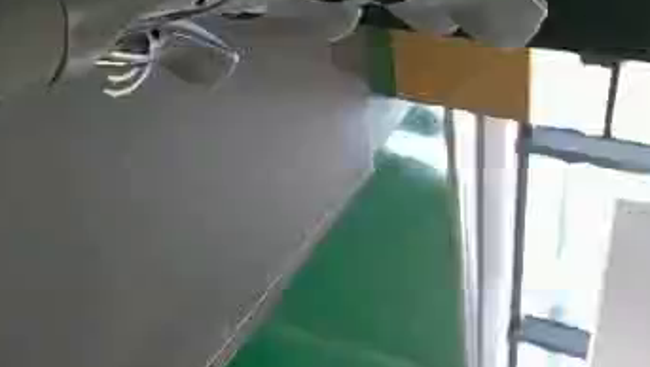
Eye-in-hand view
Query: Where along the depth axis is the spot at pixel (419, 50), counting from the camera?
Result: Relative to the camera, the spot at pixel (419, 50) sits at a depth of 0.637 meters.
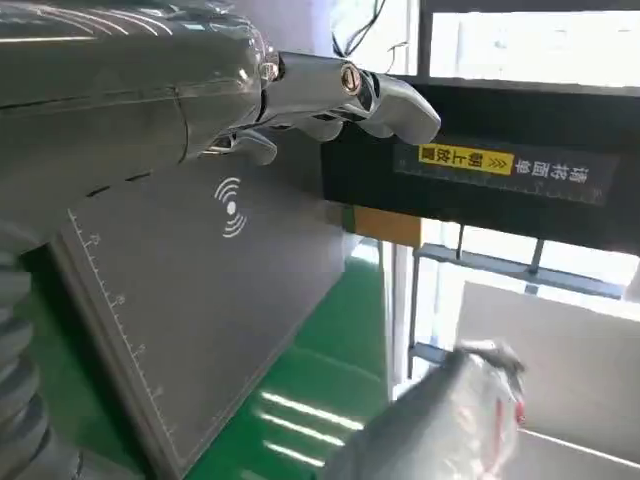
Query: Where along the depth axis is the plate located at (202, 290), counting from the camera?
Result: Relative to the camera, the plate located at (202, 290) sits at a depth of 0.381 meters.
